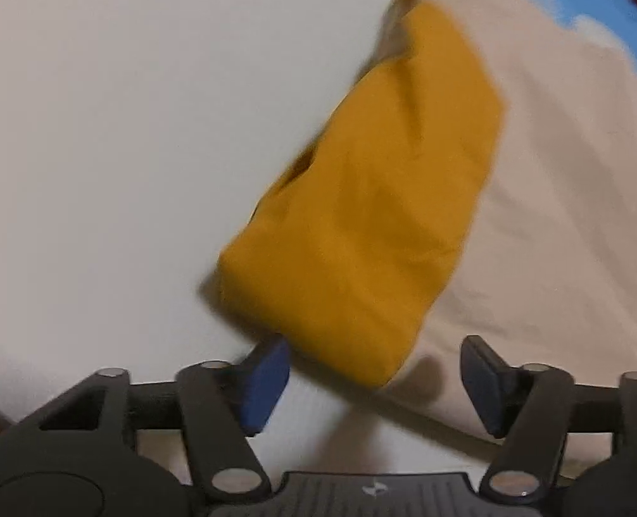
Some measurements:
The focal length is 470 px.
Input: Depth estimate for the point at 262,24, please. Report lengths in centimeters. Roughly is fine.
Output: 27
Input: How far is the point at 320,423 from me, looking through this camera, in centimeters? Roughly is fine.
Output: 21
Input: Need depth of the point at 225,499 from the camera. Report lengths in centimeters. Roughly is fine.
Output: 6
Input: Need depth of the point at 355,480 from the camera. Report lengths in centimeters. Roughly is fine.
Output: 6
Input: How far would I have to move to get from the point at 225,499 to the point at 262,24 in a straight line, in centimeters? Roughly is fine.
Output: 28
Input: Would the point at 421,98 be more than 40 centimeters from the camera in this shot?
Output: No
